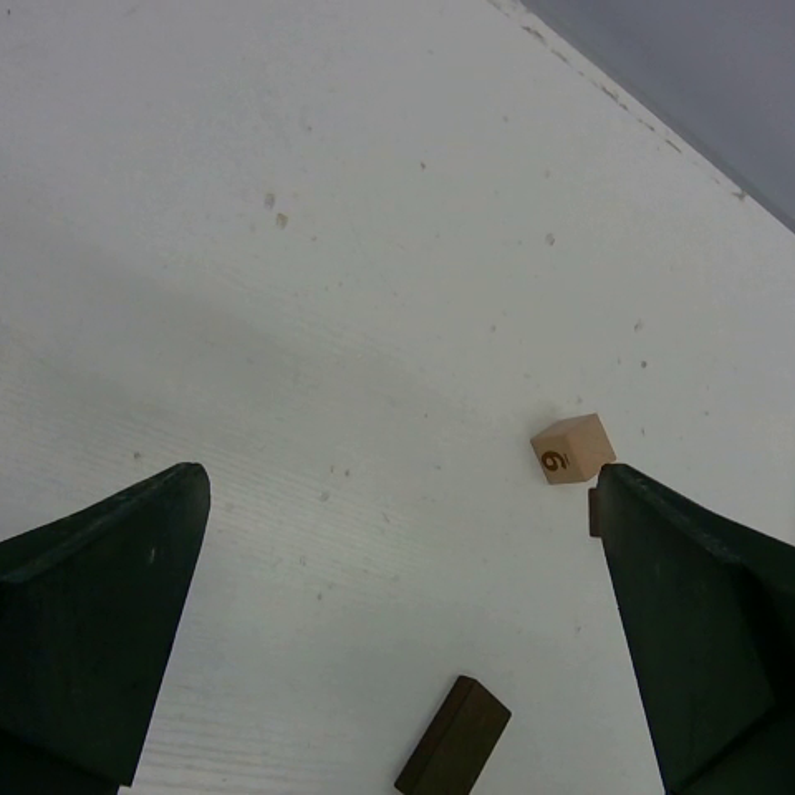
If the picture were rotated 90 degrees to the right, would the tan cube at (573, 448) sit below or above the dark brown block at (448, 761)?
(A) above
(B) below
B

To push the tan cube at (573, 448) toward the dark brown block at (448, 761), which side of the tan cube at (573, 448) does my hand go on, right or left, from the camera's view?
(A) right
(B) left
A

